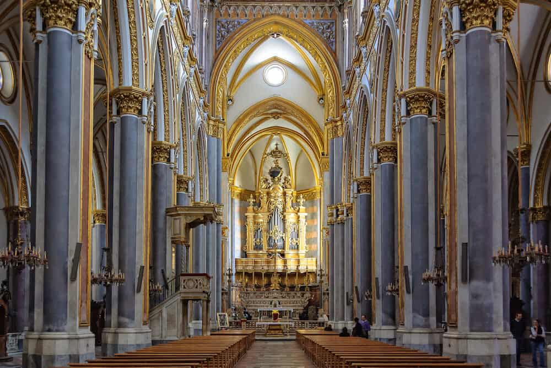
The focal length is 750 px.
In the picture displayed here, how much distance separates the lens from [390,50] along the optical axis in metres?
22.5

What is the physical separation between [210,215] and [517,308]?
9633 mm

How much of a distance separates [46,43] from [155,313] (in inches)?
421

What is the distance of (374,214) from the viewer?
2422 cm

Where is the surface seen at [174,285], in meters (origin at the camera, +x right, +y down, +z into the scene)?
(-3.41, 3.45, 25.39)

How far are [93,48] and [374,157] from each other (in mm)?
12117

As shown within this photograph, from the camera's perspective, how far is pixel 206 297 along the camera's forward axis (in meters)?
22.9

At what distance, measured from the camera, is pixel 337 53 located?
35812mm

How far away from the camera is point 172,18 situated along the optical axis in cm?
2325

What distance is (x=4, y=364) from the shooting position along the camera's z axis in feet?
58.5

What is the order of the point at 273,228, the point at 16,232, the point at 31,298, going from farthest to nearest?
1. the point at 273,228
2. the point at 16,232
3. the point at 31,298

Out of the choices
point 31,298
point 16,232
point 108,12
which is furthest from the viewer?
point 16,232

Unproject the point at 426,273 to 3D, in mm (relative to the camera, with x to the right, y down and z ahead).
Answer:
(3256, 1935, 16188)

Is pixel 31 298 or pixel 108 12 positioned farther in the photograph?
pixel 108 12

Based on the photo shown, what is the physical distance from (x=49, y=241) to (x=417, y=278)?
30.5 feet

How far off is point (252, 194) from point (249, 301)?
400 inches

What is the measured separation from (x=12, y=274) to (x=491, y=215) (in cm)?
1837

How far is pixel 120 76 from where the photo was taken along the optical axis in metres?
18.3

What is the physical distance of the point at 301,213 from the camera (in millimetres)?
53875

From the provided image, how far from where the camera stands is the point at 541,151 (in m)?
24.2

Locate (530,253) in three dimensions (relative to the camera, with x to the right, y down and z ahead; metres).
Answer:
(3.64, 0.99, 10.67)

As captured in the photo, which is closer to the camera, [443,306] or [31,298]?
[31,298]

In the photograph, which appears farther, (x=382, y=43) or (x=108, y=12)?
(x=382, y=43)
